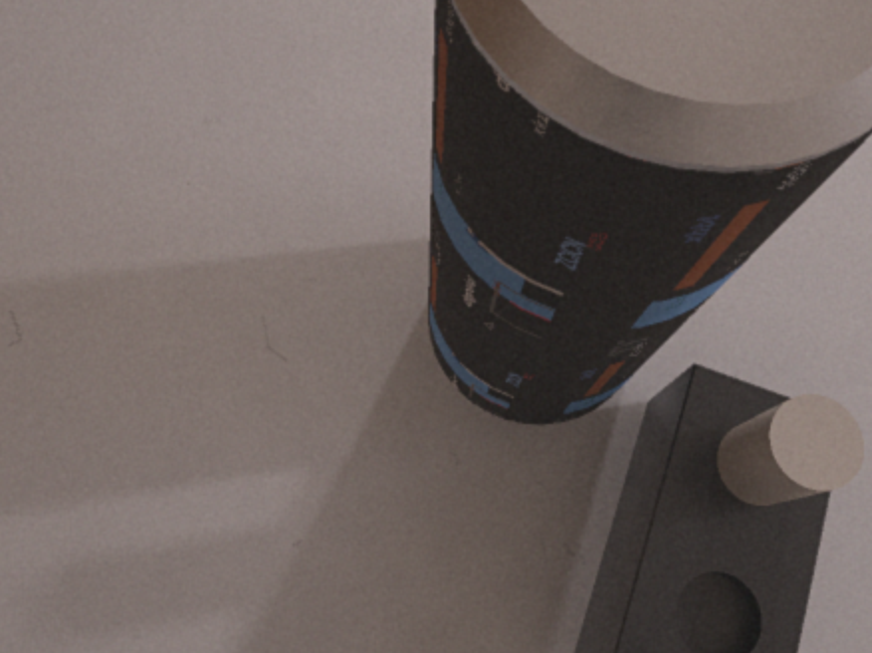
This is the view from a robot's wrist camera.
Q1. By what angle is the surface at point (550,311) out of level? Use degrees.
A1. 90°

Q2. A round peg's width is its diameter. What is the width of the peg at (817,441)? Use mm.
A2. 16 mm

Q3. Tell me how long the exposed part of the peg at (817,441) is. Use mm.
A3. 26 mm

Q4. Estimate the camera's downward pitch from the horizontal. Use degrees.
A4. 72°

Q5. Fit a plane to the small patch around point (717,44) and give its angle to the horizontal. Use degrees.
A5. 0°

